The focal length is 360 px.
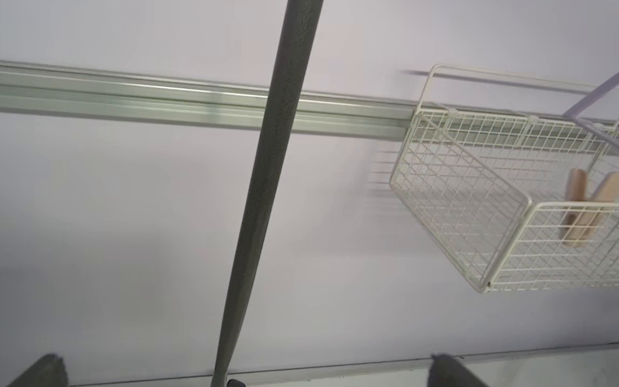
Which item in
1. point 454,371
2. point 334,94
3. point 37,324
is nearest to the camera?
point 454,371

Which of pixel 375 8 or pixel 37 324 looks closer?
pixel 375 8

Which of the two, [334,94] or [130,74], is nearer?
[130,74]

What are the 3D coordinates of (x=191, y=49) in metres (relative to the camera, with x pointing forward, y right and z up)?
(0.305, -0.106, 0.120)

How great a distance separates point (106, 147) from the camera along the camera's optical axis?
329 mm

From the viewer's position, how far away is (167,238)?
0.404m

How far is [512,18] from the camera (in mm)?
391

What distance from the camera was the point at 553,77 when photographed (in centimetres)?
44.5

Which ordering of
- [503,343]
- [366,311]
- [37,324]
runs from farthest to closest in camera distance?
1. [503,343]
2. [366,311]
3. [37,324]

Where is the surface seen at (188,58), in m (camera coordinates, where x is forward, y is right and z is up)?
(0.309, -0.110, 0.114)

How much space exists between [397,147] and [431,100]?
0.193 feet

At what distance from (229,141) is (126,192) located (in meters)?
0.120

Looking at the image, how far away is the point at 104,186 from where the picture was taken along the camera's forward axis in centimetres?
34.9

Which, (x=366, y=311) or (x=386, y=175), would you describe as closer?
(x=386, y=175)

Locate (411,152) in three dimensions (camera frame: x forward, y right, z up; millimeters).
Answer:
(398, 102, 41)

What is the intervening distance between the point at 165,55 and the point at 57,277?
0.902 feet

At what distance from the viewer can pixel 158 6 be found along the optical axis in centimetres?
28.0

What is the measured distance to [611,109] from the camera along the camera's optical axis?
1.636 feet

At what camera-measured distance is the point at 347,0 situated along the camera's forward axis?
12.93 inches

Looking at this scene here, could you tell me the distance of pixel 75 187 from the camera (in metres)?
0.340

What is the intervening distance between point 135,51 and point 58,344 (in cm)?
36.9

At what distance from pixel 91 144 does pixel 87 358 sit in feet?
0.968

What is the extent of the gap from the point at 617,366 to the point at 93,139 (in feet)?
3.010
